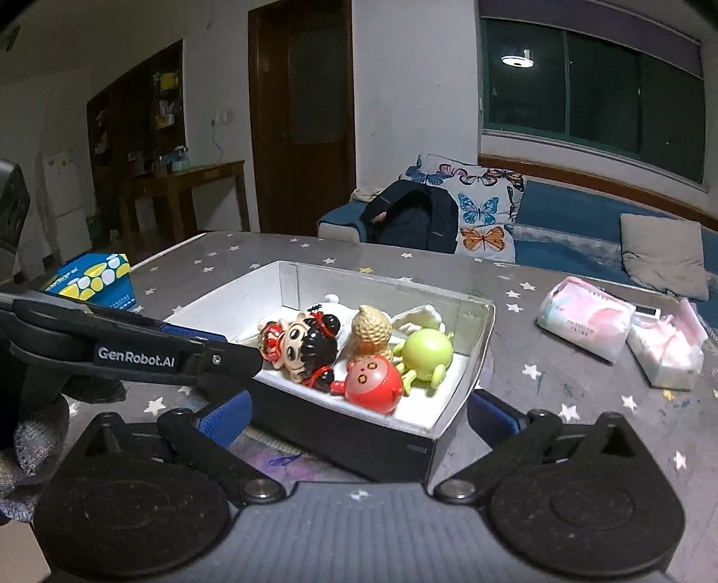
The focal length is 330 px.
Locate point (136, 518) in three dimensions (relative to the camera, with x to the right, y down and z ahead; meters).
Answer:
(-0.038, 0.035, 0.039)

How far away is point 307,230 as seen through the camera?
267.1 cm

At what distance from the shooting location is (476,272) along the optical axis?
1.843 ft

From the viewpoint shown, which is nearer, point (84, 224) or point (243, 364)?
point (243, 364)

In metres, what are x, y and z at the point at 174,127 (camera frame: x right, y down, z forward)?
(-1.857, -1.839, 2.600)

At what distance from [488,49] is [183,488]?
2.914m

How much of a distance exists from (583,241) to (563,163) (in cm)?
76.6

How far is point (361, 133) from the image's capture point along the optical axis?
77.80 inches

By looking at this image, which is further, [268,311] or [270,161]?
[270,161]

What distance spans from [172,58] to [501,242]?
3.369 meters

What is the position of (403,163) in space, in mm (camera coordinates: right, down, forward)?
(280, -937, 1975)

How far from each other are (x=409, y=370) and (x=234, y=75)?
2.794 metres

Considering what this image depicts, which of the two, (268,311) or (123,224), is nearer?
(268,311)

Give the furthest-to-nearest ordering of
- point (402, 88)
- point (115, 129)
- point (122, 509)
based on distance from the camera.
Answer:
point (115, 129)
point (402, 88)
point (122, 509)

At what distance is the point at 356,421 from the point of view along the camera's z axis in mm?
200

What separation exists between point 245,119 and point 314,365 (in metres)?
2.610

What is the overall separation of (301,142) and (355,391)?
8.494 ft

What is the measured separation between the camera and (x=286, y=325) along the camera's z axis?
0.336 metres

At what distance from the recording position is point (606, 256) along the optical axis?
149.6 centimetres

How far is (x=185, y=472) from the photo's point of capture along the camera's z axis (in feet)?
0.181

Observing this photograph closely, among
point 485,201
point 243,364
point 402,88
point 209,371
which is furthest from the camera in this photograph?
point 402,88

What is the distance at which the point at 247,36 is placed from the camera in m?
1.831

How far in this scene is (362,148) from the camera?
2028 millimetres
